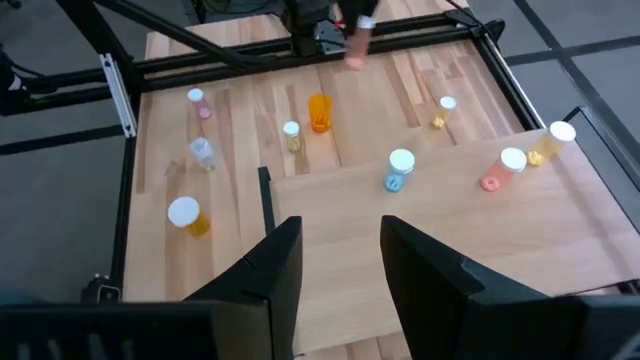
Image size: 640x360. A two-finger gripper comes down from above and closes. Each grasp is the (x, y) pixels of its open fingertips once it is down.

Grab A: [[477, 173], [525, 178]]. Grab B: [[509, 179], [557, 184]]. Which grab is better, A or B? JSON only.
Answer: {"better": "A", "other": "finger_hits_object"}

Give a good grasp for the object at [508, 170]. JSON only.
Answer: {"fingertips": [[483, 158], [519, 186]]}

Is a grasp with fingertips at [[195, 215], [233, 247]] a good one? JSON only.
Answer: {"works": false, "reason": "finger_hits_object"}

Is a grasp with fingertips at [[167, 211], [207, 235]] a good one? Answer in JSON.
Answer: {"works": true}

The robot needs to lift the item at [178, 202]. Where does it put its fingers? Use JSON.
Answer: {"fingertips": [[175, 234], [206, 203]]}

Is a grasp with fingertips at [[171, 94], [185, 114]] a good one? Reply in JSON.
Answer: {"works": false, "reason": "misses"}

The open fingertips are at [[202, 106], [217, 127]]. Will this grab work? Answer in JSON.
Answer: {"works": false, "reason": "finger_hits_object"}

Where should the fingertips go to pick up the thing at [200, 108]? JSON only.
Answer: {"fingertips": [[189, 110], [211, 100]]}

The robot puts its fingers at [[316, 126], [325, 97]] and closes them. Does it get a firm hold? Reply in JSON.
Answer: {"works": true}

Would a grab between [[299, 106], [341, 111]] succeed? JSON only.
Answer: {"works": true}

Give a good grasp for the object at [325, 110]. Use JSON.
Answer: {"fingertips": [[303, 114], [336, 112]]}

